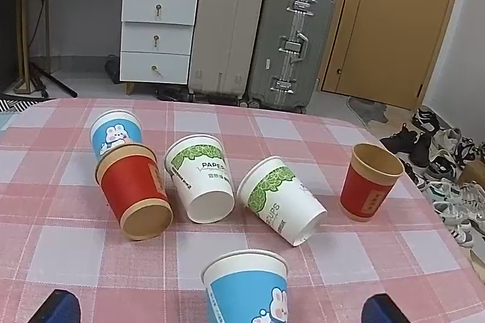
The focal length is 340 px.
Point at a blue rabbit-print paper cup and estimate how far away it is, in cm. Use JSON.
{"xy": [250, 311], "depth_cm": 23.9}
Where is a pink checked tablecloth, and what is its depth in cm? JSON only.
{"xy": [64, 269], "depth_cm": 31.0}
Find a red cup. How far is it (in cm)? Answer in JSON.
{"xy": [134, 196], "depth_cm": 33.1}
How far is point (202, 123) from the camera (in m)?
0.59
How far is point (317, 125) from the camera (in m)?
0.66
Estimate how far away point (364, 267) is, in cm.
37.2
